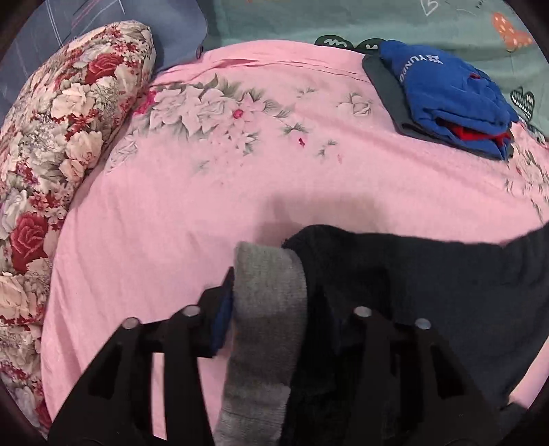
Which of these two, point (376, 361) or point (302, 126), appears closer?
point (376, 361)

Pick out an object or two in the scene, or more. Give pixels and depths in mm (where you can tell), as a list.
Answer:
- pink floral bedsheet (206,206): 167 mm
- floral pillow (51,165)
- grey waistband (268,302): 106 mm

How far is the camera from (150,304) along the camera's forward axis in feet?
0.43

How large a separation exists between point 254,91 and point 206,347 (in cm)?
27.7

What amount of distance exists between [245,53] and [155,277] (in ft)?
1.16

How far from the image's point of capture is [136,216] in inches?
6.68

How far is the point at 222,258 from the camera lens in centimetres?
14.4

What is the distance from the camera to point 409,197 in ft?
0.50

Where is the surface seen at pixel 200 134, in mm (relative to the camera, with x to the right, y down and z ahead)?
(-82, -94, 212)

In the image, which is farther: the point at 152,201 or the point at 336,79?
the point at 336,79

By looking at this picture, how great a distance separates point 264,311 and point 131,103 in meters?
0.39

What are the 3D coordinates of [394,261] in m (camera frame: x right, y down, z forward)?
(0.083, 0.030, 0.128)

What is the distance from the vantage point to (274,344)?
0.10 m

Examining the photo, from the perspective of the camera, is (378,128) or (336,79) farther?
(336,79)

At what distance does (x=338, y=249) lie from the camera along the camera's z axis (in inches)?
5.32

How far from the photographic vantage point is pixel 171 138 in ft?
0.71

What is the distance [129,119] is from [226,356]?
1.178 feet

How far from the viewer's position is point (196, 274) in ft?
0.46
